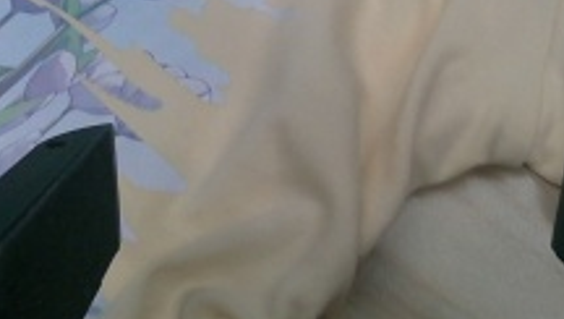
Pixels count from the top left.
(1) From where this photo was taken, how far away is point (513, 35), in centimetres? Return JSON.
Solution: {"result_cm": 14.1}
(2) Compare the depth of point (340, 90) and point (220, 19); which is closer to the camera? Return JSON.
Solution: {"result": "point (340, 90)"}
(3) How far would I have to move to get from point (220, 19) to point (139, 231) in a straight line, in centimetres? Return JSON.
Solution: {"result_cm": 6.1}
